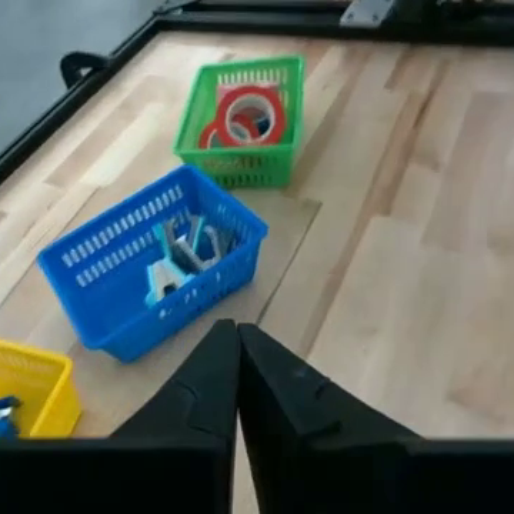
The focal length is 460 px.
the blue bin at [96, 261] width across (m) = 0.152
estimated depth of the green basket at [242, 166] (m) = 0.427
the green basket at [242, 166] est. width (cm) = 11.7
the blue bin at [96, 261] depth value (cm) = 40.1
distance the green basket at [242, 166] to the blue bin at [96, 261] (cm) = 15.8
